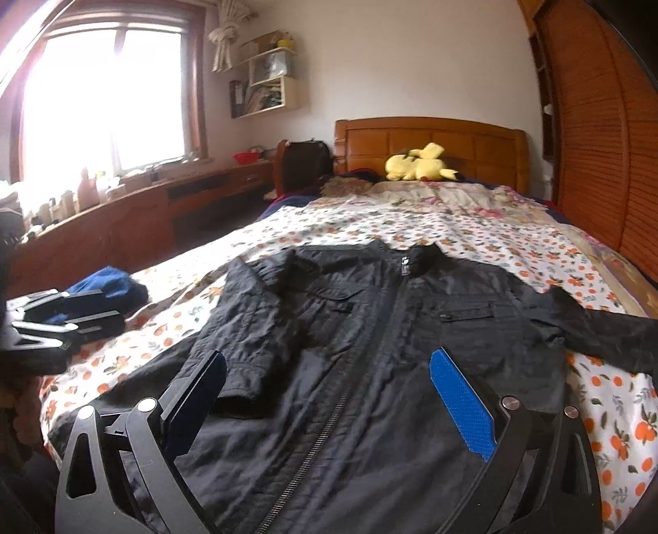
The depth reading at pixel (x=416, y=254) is 0.47 m.
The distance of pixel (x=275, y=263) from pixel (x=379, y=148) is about 1.48 m.
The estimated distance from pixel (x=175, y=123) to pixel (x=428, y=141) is 1.83 m.
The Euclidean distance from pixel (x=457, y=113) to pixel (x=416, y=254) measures 1.59 m.
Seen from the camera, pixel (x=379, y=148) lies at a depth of 1.57 m.
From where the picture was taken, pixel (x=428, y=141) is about 1.43 m away.
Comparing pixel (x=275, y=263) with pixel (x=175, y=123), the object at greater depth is pixel (x=175, y=123).
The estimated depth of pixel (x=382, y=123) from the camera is 1.51 m.
